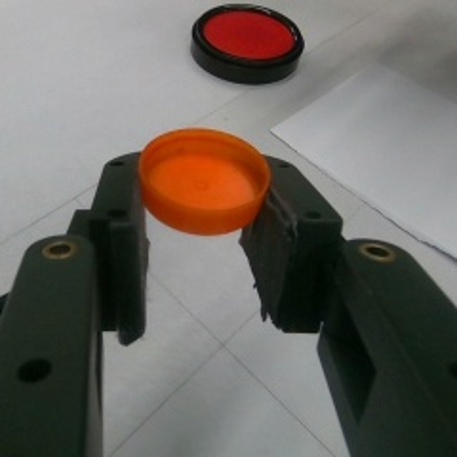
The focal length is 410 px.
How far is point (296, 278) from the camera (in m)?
0.09
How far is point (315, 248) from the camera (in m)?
0.08
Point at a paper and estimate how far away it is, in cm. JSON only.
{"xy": [454, 178], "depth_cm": 20.9}
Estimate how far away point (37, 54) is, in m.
0.25
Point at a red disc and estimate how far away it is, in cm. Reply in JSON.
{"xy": [246, 33], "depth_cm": 25.4}
